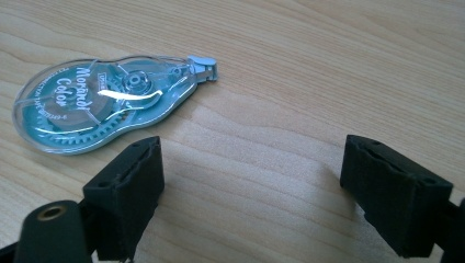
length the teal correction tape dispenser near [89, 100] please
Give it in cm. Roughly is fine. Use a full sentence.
Physically, the teal correction tape dispenser near [89, 100] is about 9 cm in length.

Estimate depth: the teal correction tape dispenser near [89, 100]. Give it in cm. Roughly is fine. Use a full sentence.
Looking through the camera, the teal correction tape dispenser near [89, 100] is about 11 cm away.

